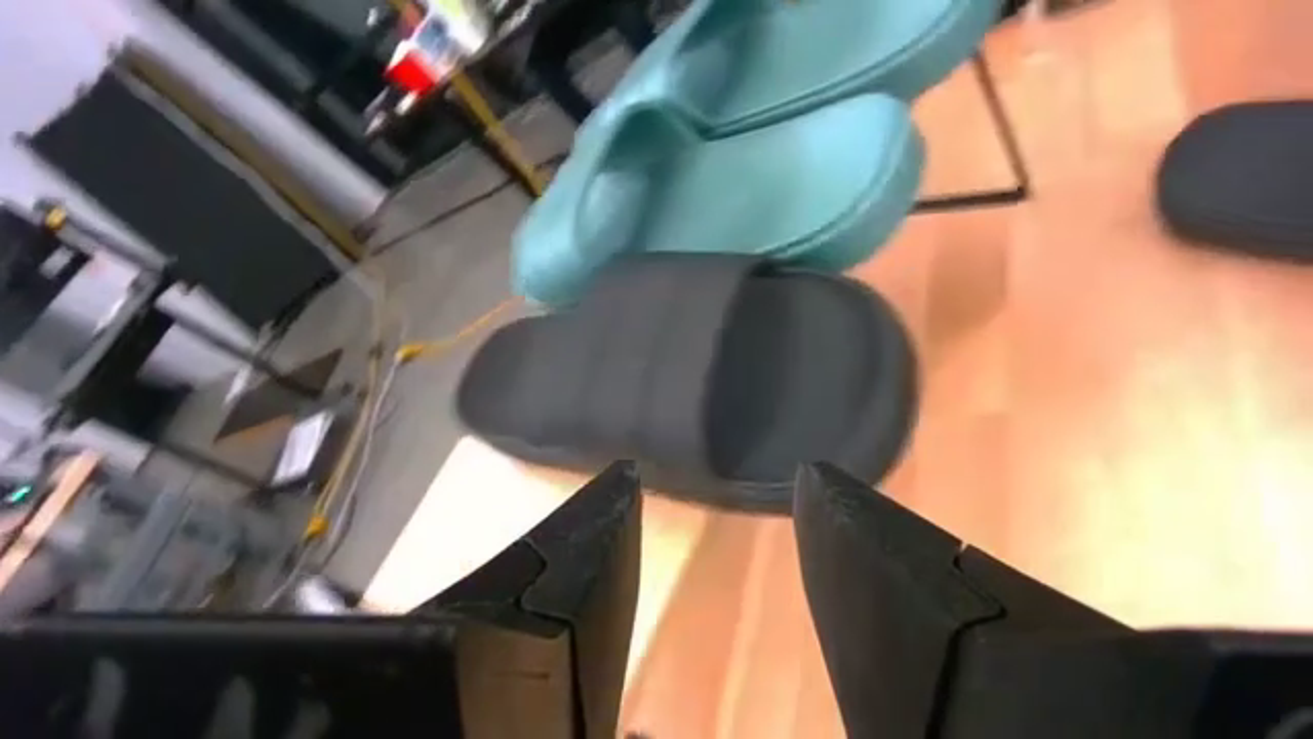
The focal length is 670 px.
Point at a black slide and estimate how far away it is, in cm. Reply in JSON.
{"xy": [1238, 161], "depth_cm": 31.3}
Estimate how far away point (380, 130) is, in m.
2.602
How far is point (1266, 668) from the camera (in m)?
0.034
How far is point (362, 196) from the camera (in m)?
4.924
